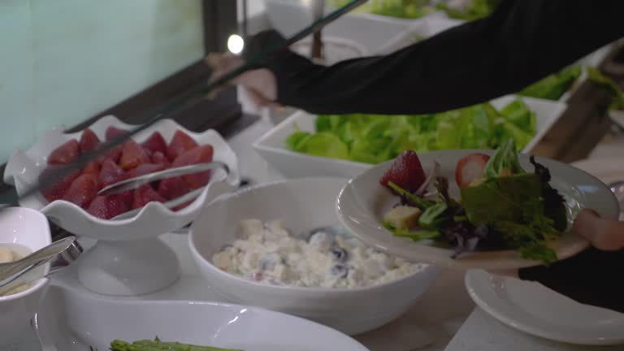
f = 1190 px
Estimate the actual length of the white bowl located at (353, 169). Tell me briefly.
Estimated 0.40 metres.
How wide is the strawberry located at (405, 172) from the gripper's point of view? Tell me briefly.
Probably around 0.03 metres.
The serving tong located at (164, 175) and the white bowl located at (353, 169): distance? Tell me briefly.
My estimate is 0.30 metres.
